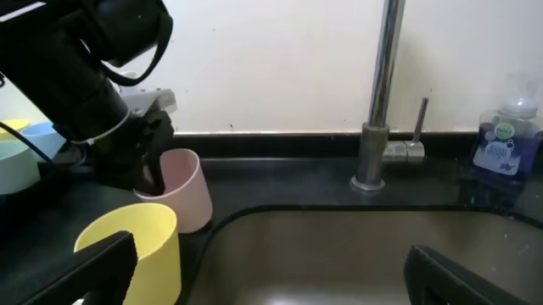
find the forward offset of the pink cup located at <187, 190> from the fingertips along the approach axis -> 6.7 in
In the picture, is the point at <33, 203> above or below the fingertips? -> above
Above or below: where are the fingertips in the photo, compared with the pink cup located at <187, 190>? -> below
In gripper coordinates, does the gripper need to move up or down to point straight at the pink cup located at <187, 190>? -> down
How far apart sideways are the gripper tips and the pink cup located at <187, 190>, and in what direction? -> left 3.6 in
